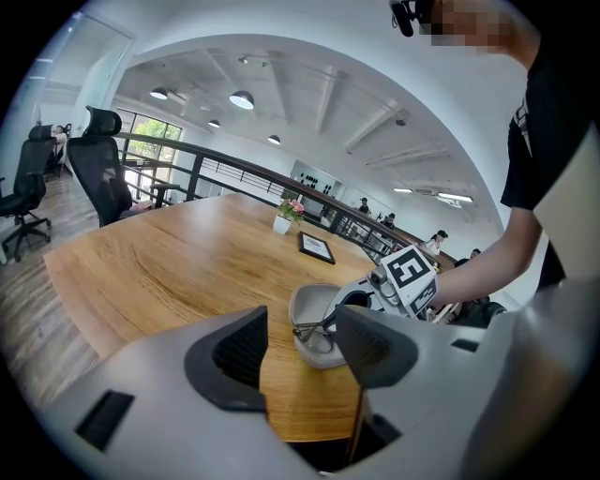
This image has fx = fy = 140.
closer one (the point at (320, 345), the point at (268, 142)): The point at (320, 345)
depth at the point at (243, 327): 2.6 inches
nearest pick (the point at (363, 269), the point at (226, 135)): The point at (363, 269)
